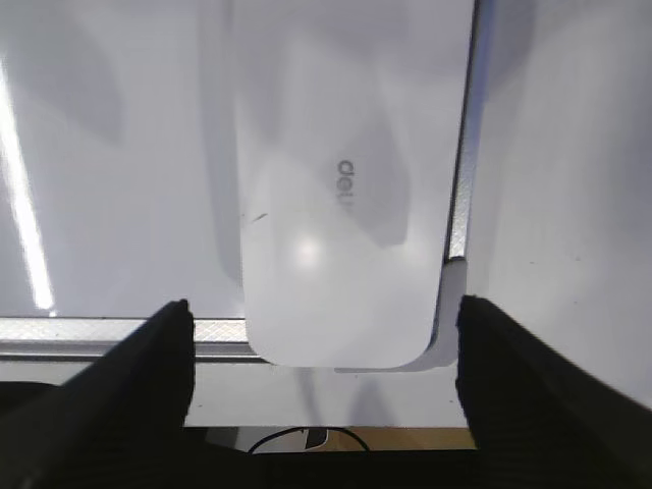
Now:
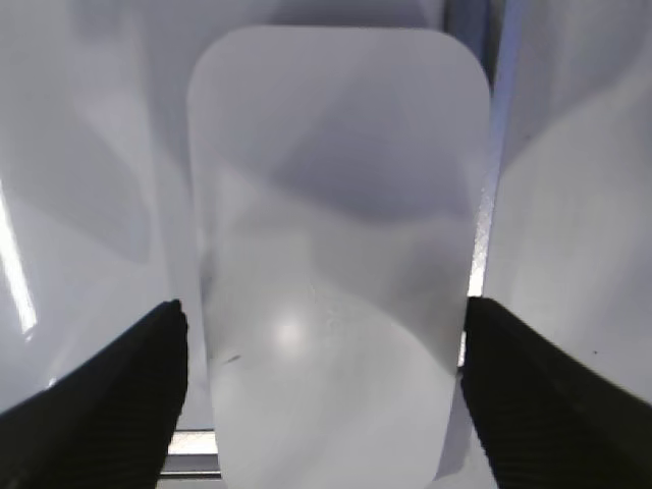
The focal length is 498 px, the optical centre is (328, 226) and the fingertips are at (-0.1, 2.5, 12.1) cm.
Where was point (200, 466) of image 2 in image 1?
[227, 351]
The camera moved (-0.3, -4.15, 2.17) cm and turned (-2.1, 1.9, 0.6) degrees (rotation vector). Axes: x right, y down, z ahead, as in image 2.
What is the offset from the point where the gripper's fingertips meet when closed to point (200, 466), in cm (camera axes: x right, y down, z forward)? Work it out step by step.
Same point in image 1: (227, 351)
Lens distortion: small
Without the rotation = (227, 351) rotated by (2.1, -1.9, -0.6) degrees = (212, 334)
Parallax in y = 334 − 466 = -132 px
Pixels from centre = 334 − 226 = 108 px
Depth = (focal length × move down − pixels from centre × move ahead) ÷ parallax = (498 × (-4.15) − 108 × 2.17) ÷ (-132) = (-2066.7 − 234.36) ÷ (-132) = -2301.06 ÷ (-132) = 17.4 cm
Right of the camera = (x − centre x) × depth ÷ focal length = (200 − 328) × 17.4 ÷ 498 = -4.5 cm
Down from the camera = (y − centre y) × depth ÷ focal length = (466 − 226) × 17.4 ÷ 498 = 8.4 cm
Offset = (right, down, depth) − fingertips = (-4.5, 8.4, 17.4) − (-0.1, 2.5, 12.1) = (-4.4, 5.9, 5.3) cm
Between the fingers? no
